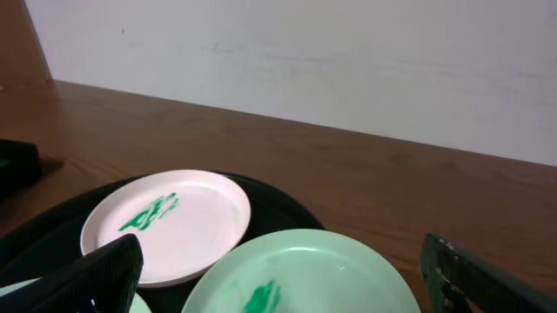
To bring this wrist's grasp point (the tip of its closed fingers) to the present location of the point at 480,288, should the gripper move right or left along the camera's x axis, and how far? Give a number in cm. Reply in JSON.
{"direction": "right", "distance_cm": 5.0}

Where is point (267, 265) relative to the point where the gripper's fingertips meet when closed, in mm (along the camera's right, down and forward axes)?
(-8, 77, 191)

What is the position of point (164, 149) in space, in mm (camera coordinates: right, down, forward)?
(-212, -10, 539)

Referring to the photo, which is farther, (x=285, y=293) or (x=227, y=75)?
(x=227, y=75)

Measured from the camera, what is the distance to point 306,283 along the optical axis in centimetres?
27.1

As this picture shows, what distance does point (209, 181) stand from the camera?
404 millimetres

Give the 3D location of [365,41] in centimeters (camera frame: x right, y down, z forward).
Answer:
(16.2, -20.5, 50.5)

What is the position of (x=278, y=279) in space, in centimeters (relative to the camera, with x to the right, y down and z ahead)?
(0.2, 12.1, 27.4)

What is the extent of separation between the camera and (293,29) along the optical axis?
21.66 inches

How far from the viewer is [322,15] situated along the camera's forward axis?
1.696ft

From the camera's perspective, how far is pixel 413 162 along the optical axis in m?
0.510

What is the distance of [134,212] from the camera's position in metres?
0.360

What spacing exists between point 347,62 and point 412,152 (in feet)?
0.699

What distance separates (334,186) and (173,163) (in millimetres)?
279

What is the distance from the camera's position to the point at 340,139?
1.958 ft

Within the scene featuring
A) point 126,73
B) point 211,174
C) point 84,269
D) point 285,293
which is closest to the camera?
point 84,269

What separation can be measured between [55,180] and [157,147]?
16.8 cm

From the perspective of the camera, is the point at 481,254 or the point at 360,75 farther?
the point at 360,75

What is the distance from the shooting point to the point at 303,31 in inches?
21.43

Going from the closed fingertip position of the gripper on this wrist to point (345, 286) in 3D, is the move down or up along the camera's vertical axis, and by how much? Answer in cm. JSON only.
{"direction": "down", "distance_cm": 9.0}

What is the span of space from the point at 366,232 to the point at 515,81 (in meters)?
0.354

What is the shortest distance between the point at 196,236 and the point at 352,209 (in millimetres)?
209

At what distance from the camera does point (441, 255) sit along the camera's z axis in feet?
0.276

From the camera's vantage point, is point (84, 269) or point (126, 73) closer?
point (84, 269)

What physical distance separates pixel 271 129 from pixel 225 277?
41.1cm

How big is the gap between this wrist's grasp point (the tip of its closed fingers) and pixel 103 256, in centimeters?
5.1

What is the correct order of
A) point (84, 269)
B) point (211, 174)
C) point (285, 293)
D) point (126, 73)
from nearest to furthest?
1. point (84, 269)
2. point (285, 293)
3. point (211, 174)
4. point (126, 73)
